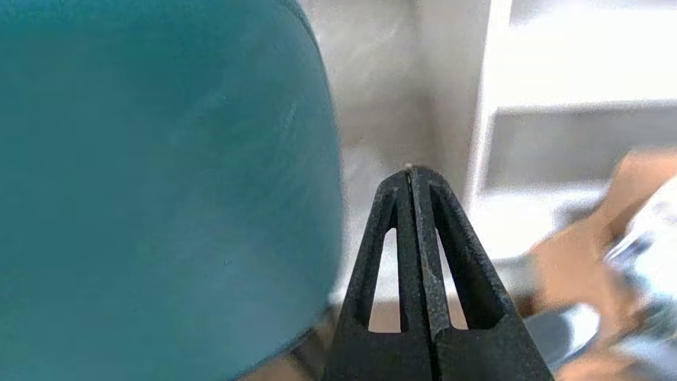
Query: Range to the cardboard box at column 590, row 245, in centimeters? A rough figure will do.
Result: 73 cm
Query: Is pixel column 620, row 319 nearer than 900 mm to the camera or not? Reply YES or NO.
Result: YES
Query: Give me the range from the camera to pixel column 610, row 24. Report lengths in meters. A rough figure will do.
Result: 0.68 m
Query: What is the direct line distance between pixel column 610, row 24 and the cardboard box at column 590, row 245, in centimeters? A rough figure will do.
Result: 33 cm
